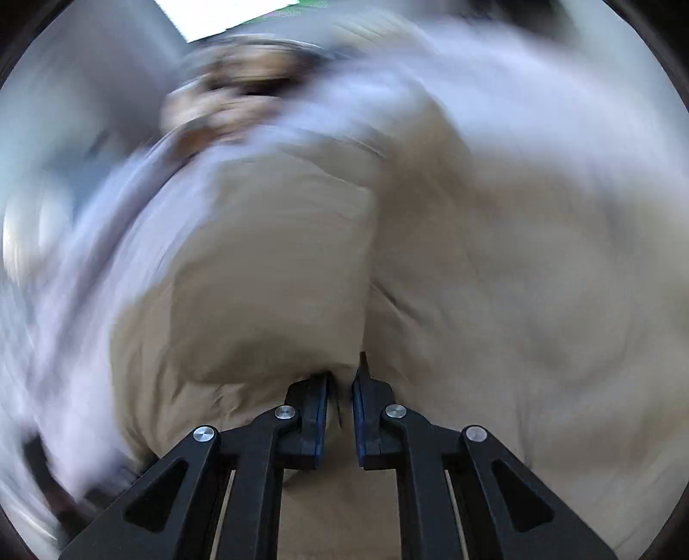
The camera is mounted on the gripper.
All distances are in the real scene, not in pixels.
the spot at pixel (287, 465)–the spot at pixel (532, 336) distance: 12.8 centimeters
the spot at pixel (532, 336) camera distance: 11.0 centimeters
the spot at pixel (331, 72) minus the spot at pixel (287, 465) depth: 40.1 centimeters
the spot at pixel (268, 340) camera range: 9.9 centimeters
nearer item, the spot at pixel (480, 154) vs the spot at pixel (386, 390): the spot at pixel (386, 390)
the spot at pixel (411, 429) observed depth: 6.7 centimeters
